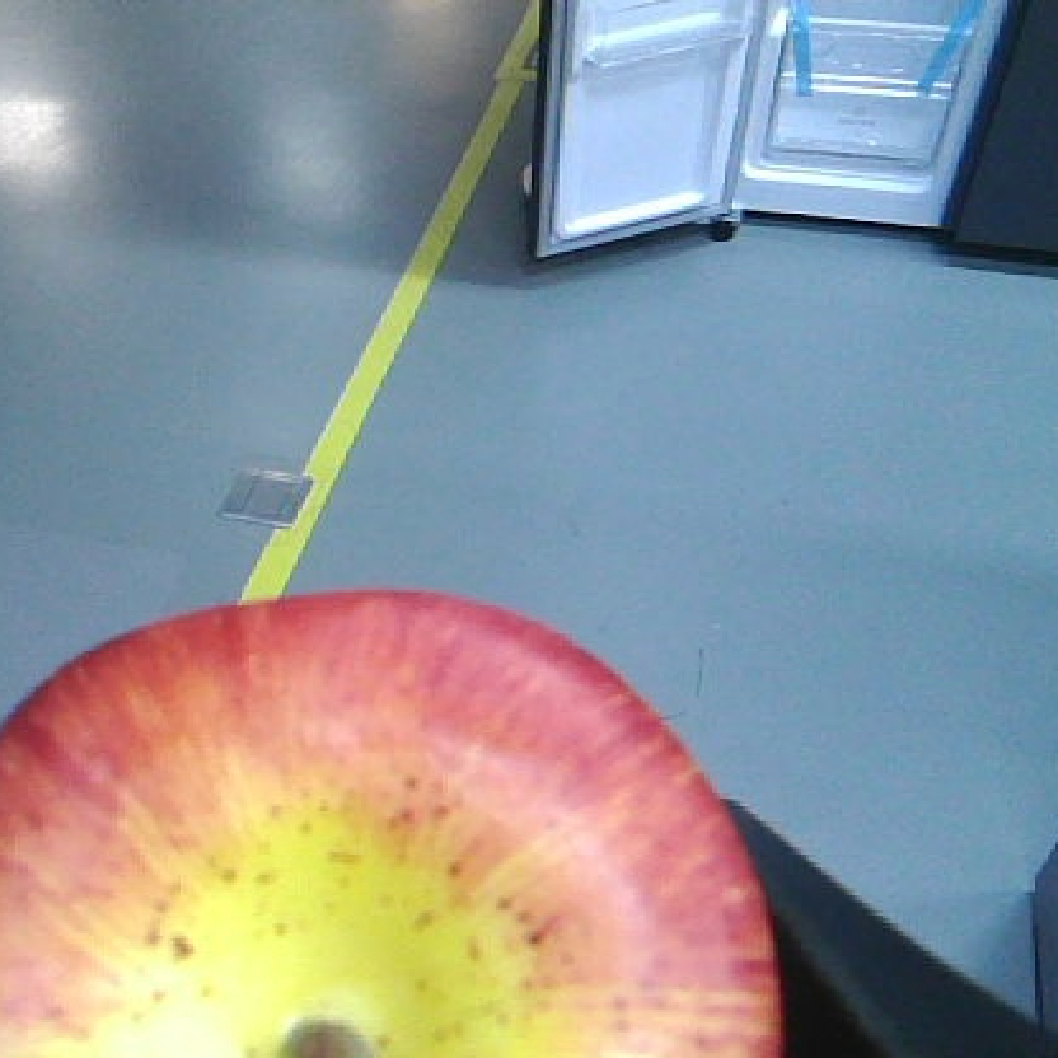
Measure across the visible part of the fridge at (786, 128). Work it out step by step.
True size ≈ 75.5 cm
Endpoints: (535, 128), (967, 128)
Apparent size = 967 − 535 = 432 px
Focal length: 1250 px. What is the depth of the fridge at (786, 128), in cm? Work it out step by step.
Distance from the camera = focal length × true size / apparent size = 1250 × 75.5 / 432 = 218.5 cm
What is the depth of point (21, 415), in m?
2.089
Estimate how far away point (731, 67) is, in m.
2.079
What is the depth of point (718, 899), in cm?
8.9
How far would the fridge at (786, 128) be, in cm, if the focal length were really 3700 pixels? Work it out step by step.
Distance from the camera = focal length × true size / apparent size = 3700 × 75.5 / 432 = 646.6 cm
